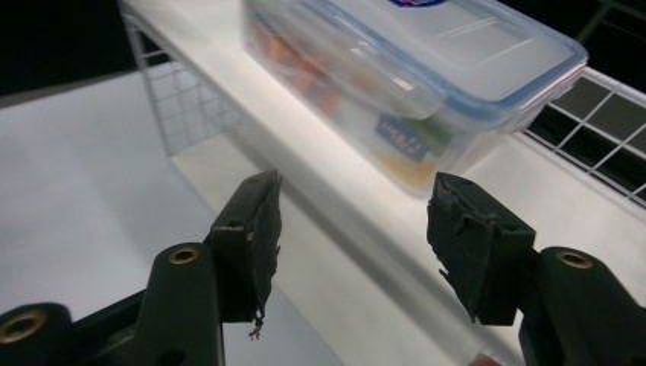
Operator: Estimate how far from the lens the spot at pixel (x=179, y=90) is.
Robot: 0.516 m
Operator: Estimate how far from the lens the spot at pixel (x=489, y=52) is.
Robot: 0.205 m
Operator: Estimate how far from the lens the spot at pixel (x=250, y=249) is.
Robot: 0.072 m
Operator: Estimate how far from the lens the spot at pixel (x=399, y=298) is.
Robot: 0.338 m
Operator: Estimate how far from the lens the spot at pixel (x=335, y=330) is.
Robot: 0.310 m
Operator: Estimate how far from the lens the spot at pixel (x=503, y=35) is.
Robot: 0.225 m
